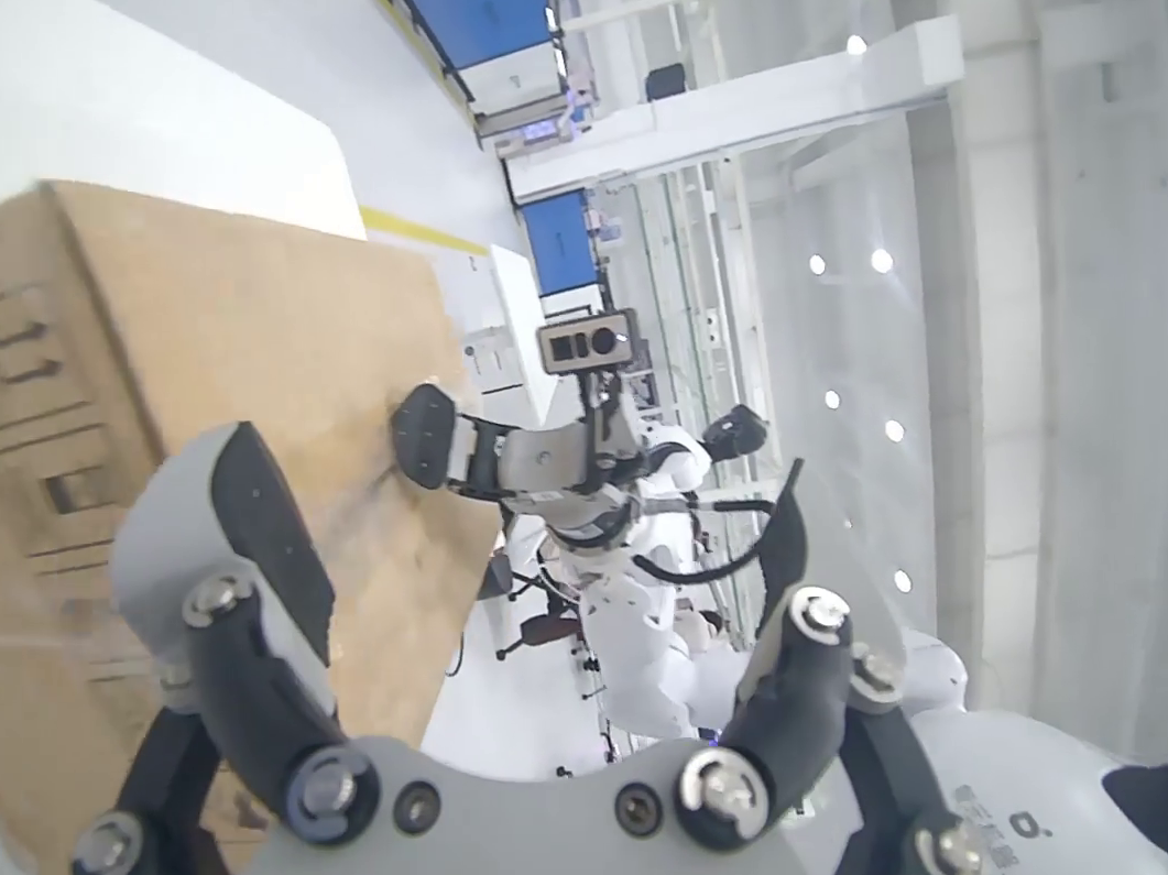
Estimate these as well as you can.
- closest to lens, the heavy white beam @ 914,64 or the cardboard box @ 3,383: cardboard box
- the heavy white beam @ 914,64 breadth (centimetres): 60
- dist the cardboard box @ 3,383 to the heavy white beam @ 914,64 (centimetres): 515
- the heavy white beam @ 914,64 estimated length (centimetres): 387
